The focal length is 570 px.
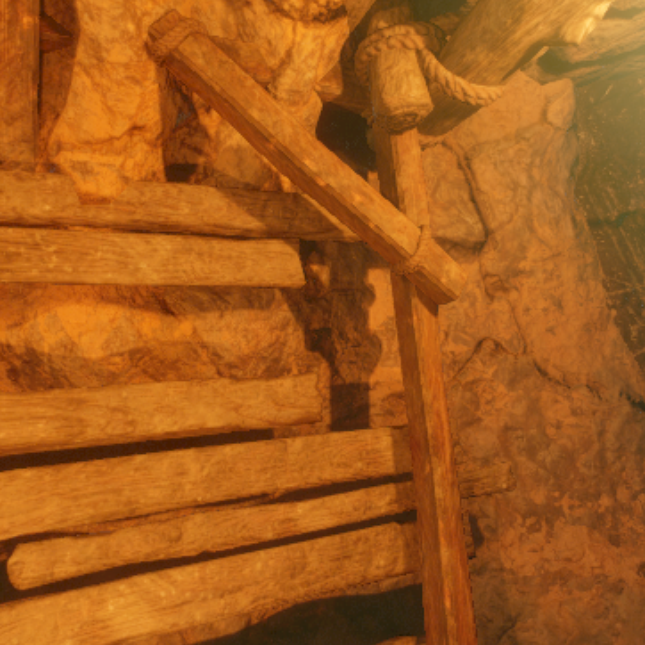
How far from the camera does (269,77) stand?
284 cm

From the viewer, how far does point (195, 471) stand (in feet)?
8.60

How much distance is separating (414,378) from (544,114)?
7.38 feet

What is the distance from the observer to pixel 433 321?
3004mm

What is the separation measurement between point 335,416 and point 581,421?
6.11ft

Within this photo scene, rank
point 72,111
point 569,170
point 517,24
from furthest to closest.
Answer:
point 569,170 → point 72,111 → point 517,24

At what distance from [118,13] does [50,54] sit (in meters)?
0.41

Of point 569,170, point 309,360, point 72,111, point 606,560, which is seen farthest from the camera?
point 569,170

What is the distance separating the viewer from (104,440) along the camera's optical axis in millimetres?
2490

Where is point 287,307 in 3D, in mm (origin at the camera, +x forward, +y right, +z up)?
(3309, -198, 96)

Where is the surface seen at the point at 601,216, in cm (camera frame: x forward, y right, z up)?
(448, 223, 86)

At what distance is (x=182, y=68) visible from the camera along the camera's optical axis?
255 centimetres

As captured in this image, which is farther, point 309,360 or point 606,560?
point 606,560

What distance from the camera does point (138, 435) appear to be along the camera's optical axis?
2.54 meters

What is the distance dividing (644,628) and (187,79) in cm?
417

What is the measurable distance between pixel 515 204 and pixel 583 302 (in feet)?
3.09

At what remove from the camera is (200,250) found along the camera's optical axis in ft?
9.19

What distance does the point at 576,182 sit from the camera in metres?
4.48

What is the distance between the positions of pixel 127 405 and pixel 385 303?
1.80 metres

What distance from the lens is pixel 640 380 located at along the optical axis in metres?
4.30

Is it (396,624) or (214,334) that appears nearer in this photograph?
(214,334)

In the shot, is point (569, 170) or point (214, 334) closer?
point (214, 334)

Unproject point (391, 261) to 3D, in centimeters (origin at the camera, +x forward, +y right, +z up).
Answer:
(291, 36, 32)
